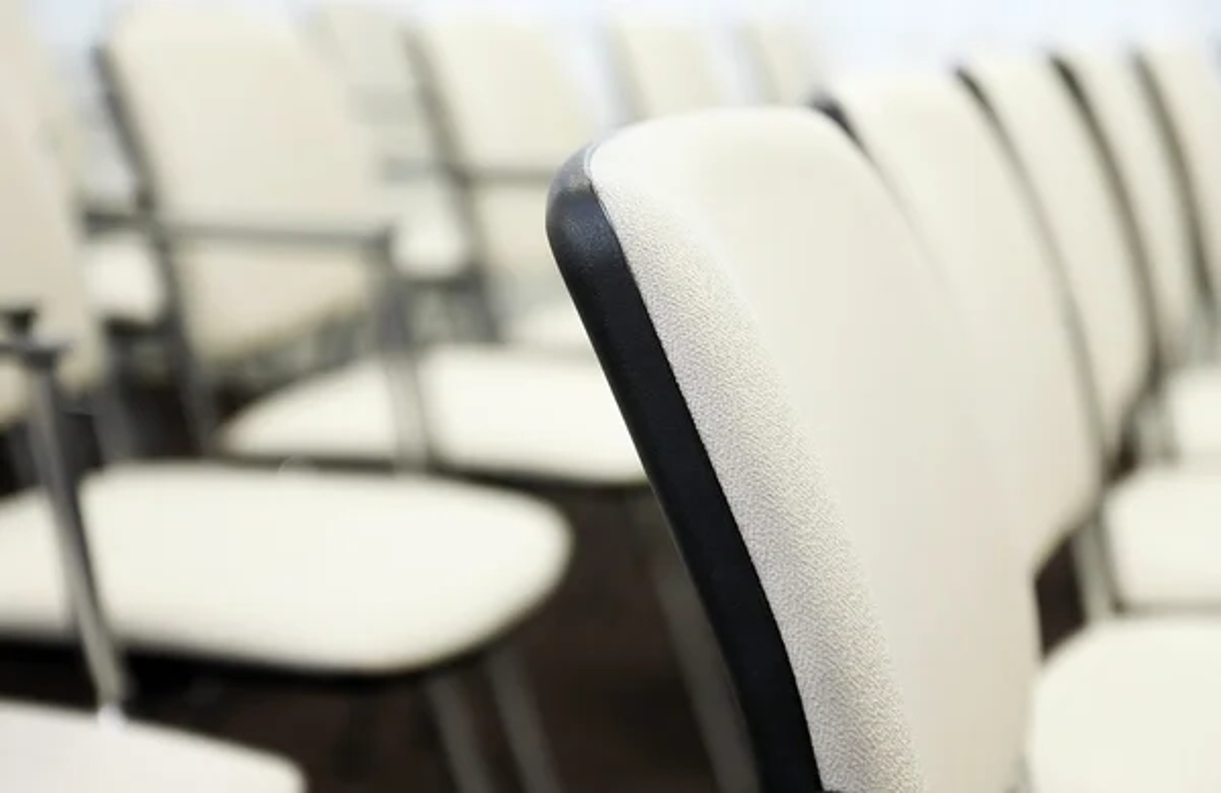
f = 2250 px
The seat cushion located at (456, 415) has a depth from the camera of eight feet.
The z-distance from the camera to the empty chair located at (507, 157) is ten feet.
